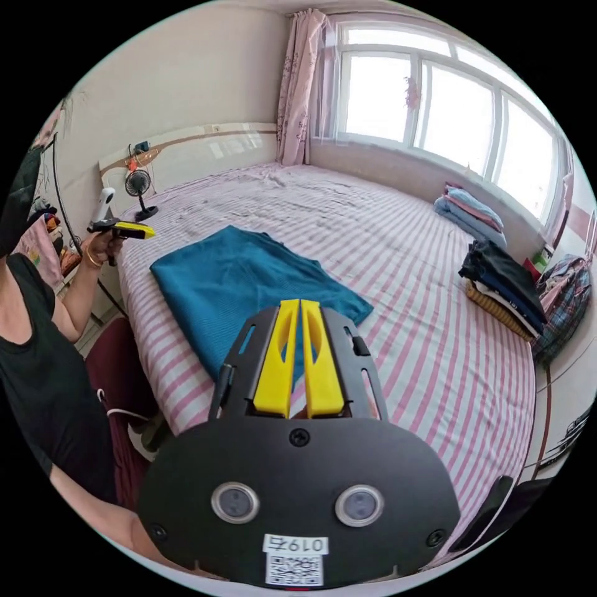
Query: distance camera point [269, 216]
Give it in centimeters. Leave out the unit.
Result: 75.5
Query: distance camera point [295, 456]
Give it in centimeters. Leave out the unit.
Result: 4.0
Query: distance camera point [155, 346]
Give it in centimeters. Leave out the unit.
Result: 29.4
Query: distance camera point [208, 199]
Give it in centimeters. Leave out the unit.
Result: 95.6
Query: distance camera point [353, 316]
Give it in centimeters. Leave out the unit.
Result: 35.1
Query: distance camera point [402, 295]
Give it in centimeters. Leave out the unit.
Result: 42.8
